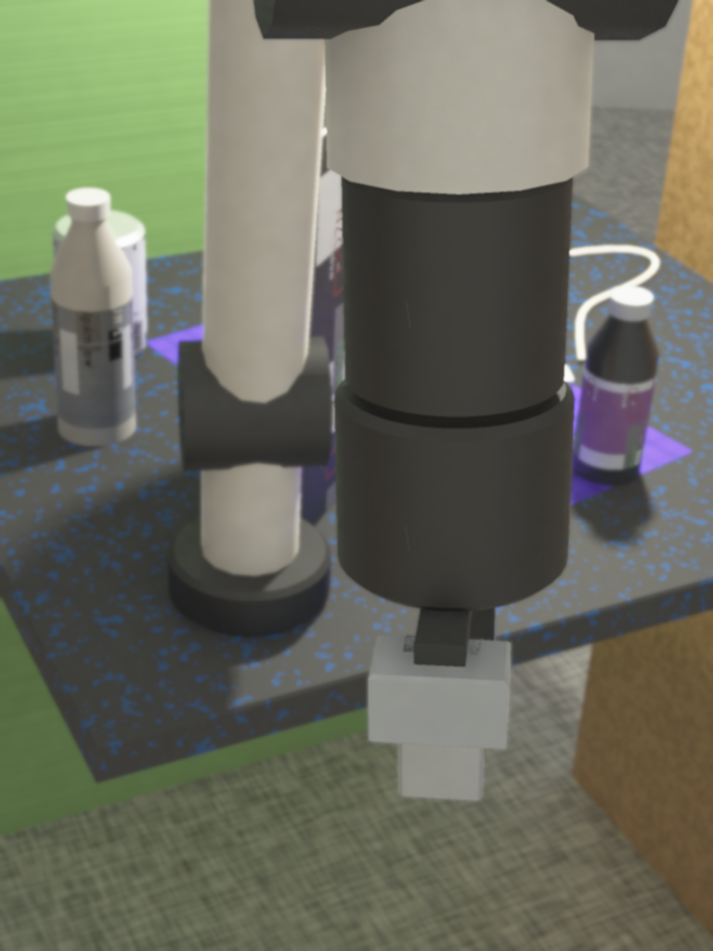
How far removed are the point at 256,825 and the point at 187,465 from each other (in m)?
1.230

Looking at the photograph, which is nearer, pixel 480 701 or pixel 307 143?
pixel 480 701

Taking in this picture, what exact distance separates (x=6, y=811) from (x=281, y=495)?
1202mm

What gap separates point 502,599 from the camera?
40.7cm

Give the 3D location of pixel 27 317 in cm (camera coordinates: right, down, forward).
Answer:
(-28.7, -13.8, 141.3)

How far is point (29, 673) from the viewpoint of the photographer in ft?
6.484

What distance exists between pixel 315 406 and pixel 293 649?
6.44 inches

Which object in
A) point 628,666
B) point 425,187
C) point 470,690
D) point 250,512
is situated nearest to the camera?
point 425,187

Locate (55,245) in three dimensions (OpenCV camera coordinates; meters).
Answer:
(-0.243, -0.185, 1.305)

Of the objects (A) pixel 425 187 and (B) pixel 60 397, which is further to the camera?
(B) pixel 60 397

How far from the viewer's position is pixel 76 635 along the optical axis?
3.384 feet

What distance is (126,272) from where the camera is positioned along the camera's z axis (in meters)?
1.181

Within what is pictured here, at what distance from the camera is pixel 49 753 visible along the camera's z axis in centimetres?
205.4

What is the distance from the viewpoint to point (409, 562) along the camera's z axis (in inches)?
15.86

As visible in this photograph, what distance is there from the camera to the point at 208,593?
1.024m

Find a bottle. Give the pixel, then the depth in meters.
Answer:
[616,392], 1.178 meters

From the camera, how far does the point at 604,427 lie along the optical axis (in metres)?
1.195

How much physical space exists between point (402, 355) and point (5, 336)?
1.046 meters
